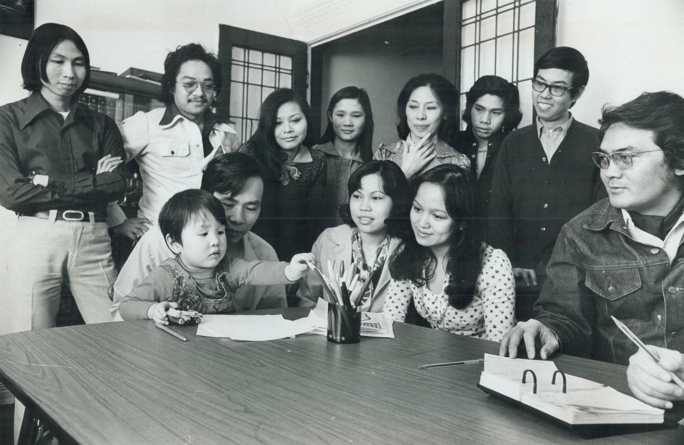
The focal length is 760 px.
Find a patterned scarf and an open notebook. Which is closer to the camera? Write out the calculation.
Patterned scarf: at (365, 267), depth ~ 222.3 cm
Open notebook: at (562, 394), depth ~ 119.1 cm
Depths: 119.1 < 222.3
Closer to the camera: open notebook
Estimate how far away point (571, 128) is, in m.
1.990
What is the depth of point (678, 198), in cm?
169.7
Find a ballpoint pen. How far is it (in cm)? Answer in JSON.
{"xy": [452, 364], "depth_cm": 140.6}
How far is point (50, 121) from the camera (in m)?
1.908
